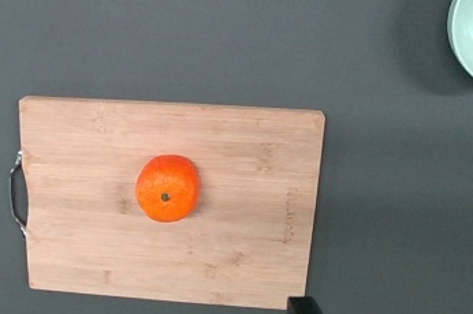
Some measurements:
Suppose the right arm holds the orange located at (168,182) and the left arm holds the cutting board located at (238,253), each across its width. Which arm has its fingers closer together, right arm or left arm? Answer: right arm
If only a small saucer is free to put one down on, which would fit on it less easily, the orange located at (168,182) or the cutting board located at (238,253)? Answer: the cutting board
